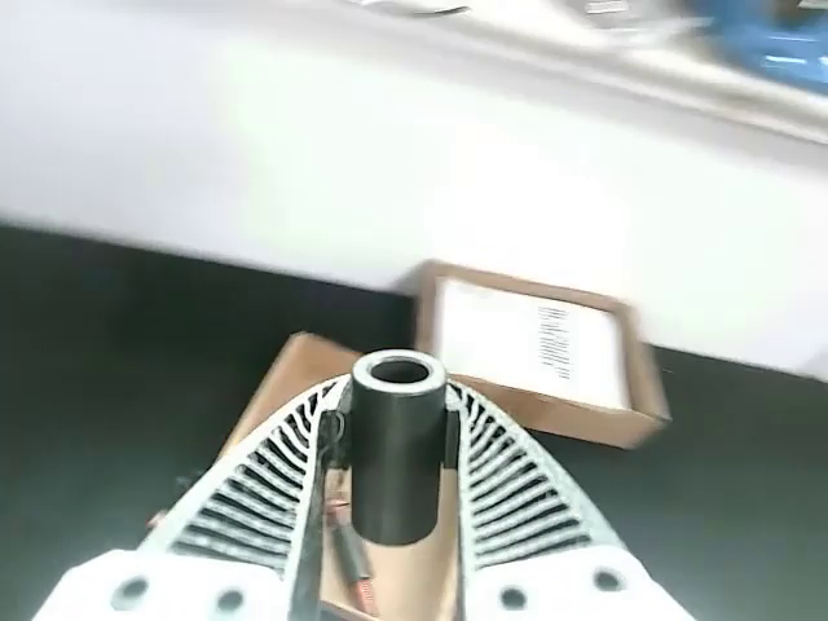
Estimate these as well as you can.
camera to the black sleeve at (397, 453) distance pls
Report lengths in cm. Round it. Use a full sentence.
The depth of the black sleeve at (397, 453) is 12cm.

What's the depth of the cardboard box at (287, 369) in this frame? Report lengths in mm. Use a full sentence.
In this image, the depth of the cardboard box at (287, 369) is roughly 422mm.

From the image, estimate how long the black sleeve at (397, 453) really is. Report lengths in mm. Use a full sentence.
The physical length of the black sleeve at (397, 453) comes to roughly 44mm.

